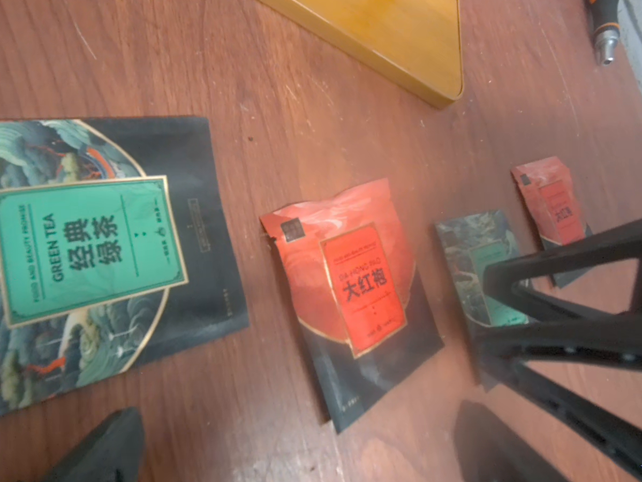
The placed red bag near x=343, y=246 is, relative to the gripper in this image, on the right.
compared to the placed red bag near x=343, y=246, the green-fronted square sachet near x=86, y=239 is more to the left in this shot.
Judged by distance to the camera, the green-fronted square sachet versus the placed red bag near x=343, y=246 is closer.
